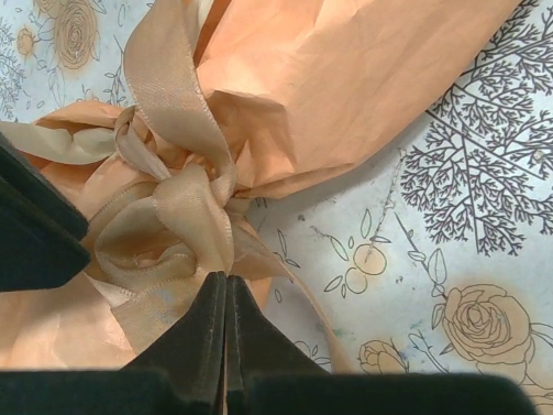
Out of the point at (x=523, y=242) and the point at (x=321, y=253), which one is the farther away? point at (x=321, y=253)
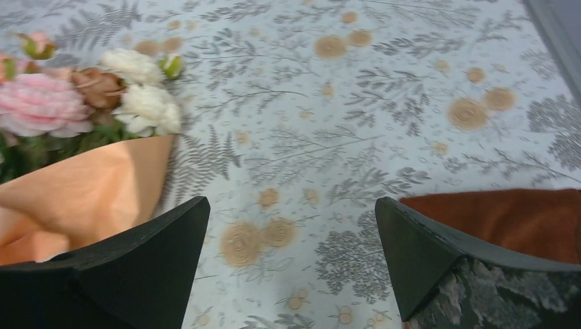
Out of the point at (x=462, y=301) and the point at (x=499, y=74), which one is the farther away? point at (x=499, y=74)
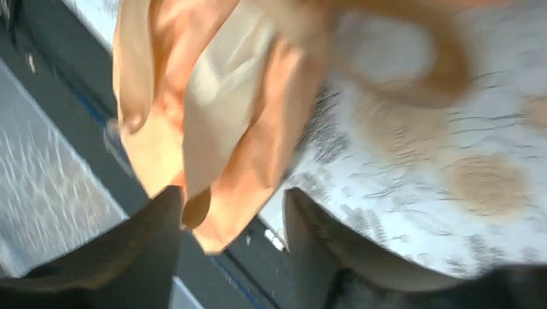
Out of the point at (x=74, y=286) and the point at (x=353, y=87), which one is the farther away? point at (x=353, y=87)
